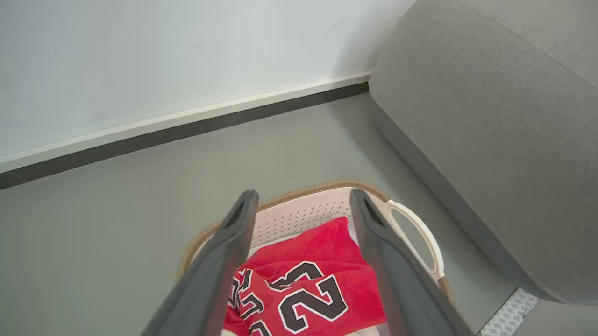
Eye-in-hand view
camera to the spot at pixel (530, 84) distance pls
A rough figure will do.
Maybe 0.28 m.
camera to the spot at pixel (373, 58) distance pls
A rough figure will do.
Maybe 0.62 m.
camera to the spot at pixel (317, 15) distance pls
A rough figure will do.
Maybe 0.45 m.
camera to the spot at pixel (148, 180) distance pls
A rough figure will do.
Maybe 0.47 m.
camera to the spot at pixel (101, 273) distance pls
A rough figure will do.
Maybe 0.37 m.
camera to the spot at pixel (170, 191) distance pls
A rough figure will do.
Maybe 0.46 m.
